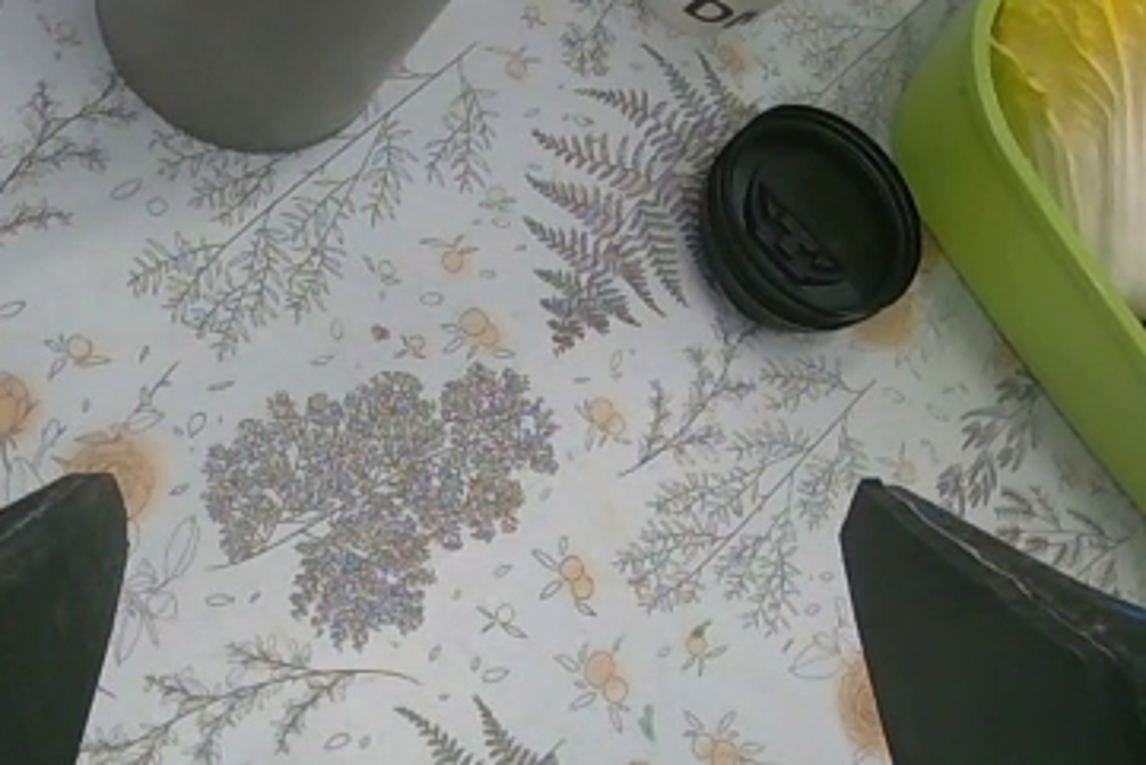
Work out how far the black lid near column 814, row 233 is from the camera's viewpoint. In metres, please.
0.508 meters
Work out how far the green tray near column 1017, row 252 is from the camera's viewpoint. In metres, please.
0.517 meters
What's the grasp width for the black lid near column 814, row 233 in metres?
0.091 meters
